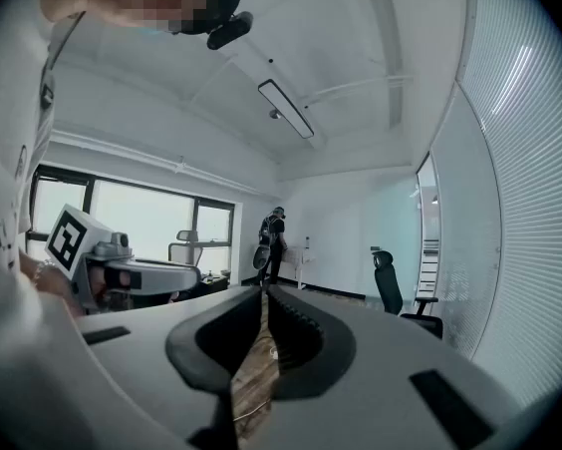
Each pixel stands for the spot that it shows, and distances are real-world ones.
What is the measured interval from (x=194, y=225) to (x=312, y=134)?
2.654 m

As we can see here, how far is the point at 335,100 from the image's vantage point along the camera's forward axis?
2.080 meters

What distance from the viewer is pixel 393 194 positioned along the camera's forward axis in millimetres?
2425

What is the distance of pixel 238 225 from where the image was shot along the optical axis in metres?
3.203

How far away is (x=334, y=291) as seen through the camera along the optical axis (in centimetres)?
297.3

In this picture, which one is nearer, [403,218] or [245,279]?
[403,218]

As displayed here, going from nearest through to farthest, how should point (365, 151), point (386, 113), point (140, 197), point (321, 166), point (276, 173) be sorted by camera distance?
point (140, 197) → point (386, 113) → point (365, 151) → point (321, 166) → point (276, 173)

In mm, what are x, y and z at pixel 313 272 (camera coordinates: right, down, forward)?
(724, 1067, 3268)

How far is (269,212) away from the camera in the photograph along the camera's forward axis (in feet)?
12.973

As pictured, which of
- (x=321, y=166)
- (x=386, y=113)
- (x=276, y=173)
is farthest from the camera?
(x=276, y=173)

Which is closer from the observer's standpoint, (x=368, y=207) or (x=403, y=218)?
(x=403, y=218)

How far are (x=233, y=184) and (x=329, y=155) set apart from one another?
7.443ft

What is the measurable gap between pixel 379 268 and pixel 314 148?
9.957 feet

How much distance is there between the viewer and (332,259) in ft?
10.000

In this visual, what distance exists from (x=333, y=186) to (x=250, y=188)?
175.9 centimetres

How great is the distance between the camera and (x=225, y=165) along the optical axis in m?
2.597

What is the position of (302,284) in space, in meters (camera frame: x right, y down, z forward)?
(0.501, 1.379, 3.355)

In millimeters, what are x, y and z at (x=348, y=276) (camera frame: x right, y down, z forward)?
(1353, 1048, 2849)

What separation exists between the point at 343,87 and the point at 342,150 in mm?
1684

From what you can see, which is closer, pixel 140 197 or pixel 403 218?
pixel 140 197

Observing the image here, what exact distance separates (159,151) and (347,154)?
341.0 centimetres

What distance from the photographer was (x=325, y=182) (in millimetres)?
3212

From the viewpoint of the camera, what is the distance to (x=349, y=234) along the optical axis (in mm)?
2882
